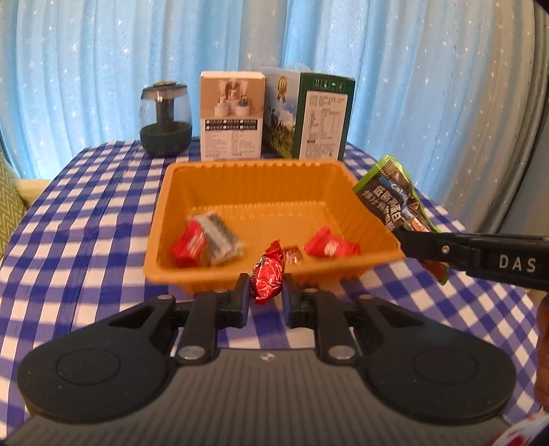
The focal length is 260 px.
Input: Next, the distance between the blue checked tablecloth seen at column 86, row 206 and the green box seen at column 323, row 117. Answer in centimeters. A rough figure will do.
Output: approximately 47 cm
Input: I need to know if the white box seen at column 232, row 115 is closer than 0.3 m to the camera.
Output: no
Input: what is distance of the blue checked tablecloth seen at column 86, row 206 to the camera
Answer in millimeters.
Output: approximately 362 mm
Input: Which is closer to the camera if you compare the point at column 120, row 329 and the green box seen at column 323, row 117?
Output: the point at column 120, row 329
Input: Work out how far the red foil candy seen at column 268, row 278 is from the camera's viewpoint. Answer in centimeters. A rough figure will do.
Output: approximately 15 cm
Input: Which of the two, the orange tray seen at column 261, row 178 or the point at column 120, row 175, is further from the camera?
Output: the point at column 120, row 175
